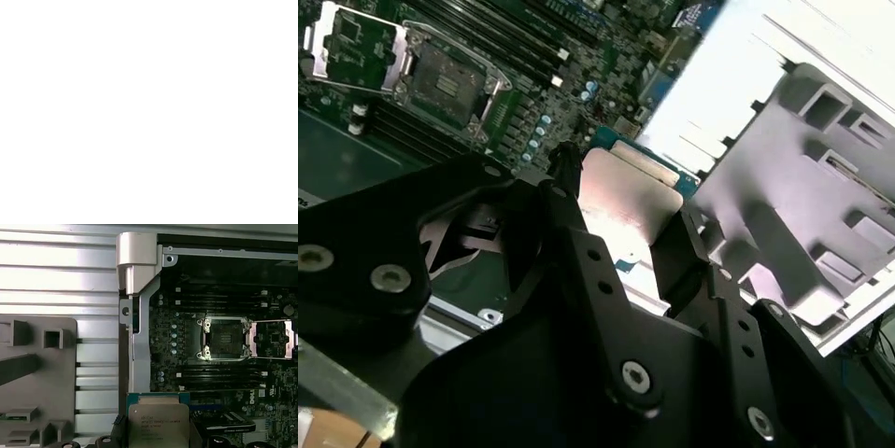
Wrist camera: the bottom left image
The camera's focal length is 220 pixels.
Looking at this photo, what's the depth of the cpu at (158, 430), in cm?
14.9 cm
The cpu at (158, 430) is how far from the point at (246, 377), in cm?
27.2 cm
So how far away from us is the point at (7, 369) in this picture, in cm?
25.3 cm
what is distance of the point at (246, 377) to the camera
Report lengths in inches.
14.5 in
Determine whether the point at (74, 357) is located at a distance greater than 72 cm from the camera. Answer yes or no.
no
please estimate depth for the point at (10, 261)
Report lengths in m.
0.344 m
